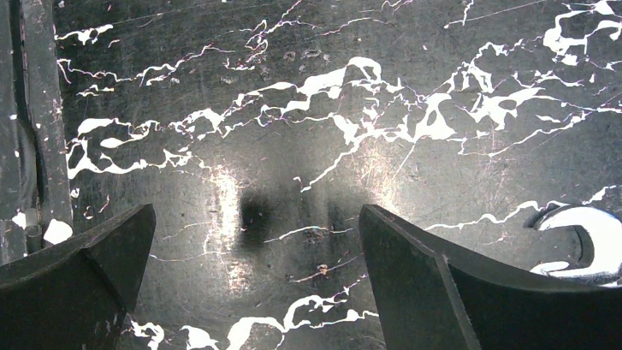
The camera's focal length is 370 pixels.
the wrench at [599, 228] lateral position vs fingertips - Right 185 mm
the wrench at [599, 228] depth along approach from the gripper tips - 17 mm
